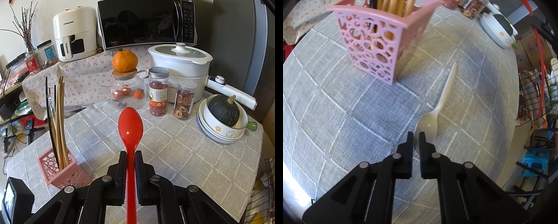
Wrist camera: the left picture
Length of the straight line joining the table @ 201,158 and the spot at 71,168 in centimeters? approx 29.8 cm
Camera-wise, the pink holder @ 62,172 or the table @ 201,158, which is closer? The pink holder is closer to the camera.
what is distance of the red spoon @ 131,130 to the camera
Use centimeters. About 12.3 cm.
